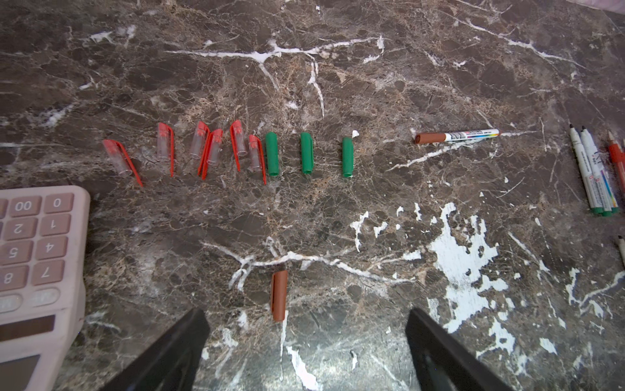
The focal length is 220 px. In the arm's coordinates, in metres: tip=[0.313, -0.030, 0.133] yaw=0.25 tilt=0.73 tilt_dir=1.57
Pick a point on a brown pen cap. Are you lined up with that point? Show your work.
Brown pen cap: pixel (279, 296)
Going straight down, the gripper lands at: (275, 284)
Offset right in the picture ~ 0.004 m
Offset up in the picture ~ -0.010 m
Picture right, in the arm's axes = (cos(yaw), sin(yaw)) = (cos(0.25), sin(0.25)) = (0.969, 0.247)
Picture up, in the arm's axes = (-sin(yaw), cos(yaw)) = (-0.247, 0.969)
Move = offset right * picture right + offset up * picture up = 0.004 * (0.969, 0.247) + (-0.010) * (-0.247, 0.969) = (0.006, -0.009) m
New position = tip + move = (0.313, -0.030) + (0.006, -0.009) = (0.319, -0.039) m
Distance to move = sqrt(0.006**2 + (-0.009)**2) = 0.011 m
Lined up (within 0.02 m)? 0.011 < 0.02, so yes
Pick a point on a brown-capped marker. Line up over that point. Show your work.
Brown-capped marker: pixel (457, 136)
Going straight down, the gripper lands at: (275, 284)
Offset right in the picture ~ 0.237 m
Offset up in the picture ~ 0.163 m
Picture right, in the arm's axes = (cos(yaw), sin(yaw)) = (cos(0.25), sin(0.25)) = (0.969, 0.247)
Picture up, in the arm's axes = (-sin(yaw), cos(yaw)) = (-0.247, 0.969)
Move = offset right * picture right + offset up * picture up = 0.237 * (0.969, 0.247) + 0.163 * (-0.247, 0.969) = (0.189, 0.216) m
New position = tip + move = (0.313, -0.030) + (0.189, 0.216) = (0.502, 0.186) m
Distance to move = sqrt(0.189**2 + 0.216**2) = 0.287 m
Lined up to begin with (within 0.02 m)? 0.287 >= 0.02, so no
